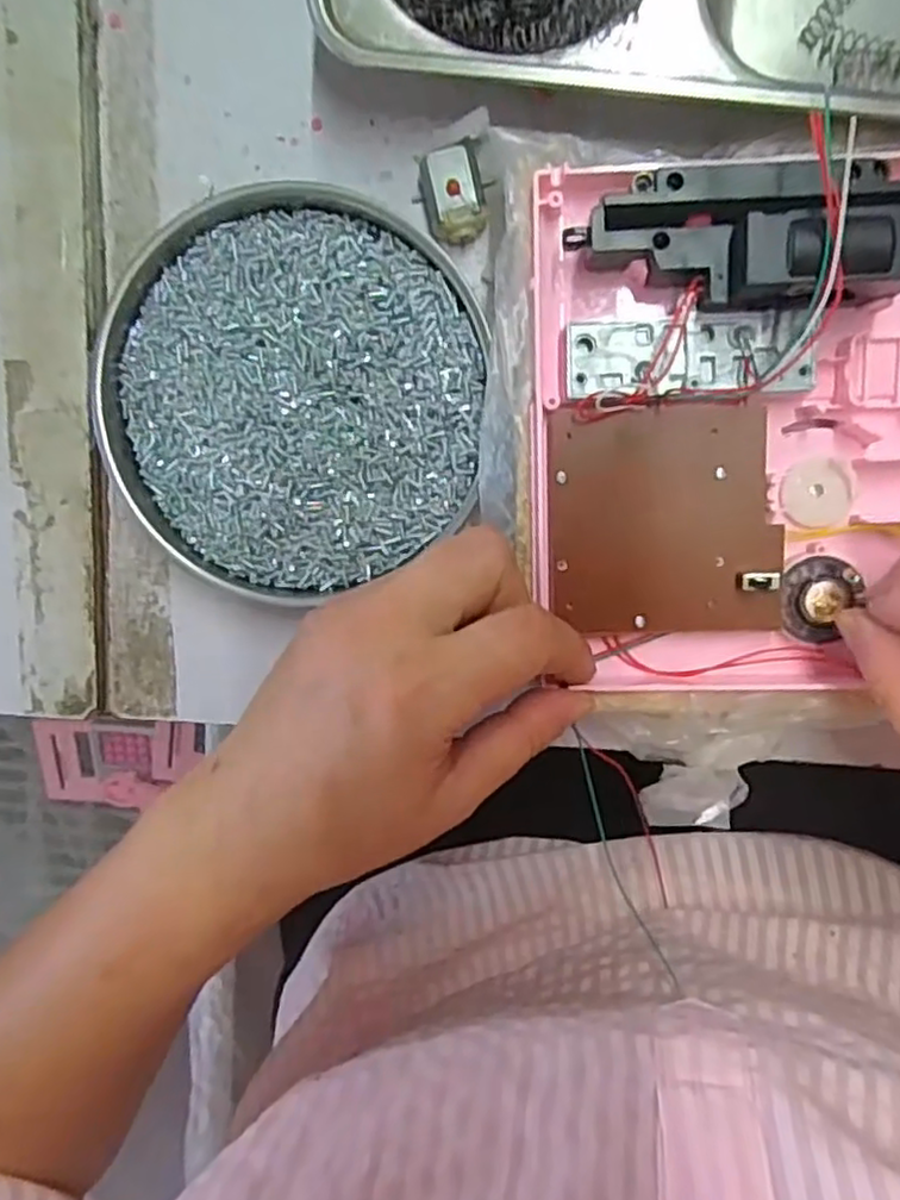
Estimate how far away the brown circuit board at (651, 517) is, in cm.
25.7
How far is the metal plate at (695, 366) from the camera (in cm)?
24.6
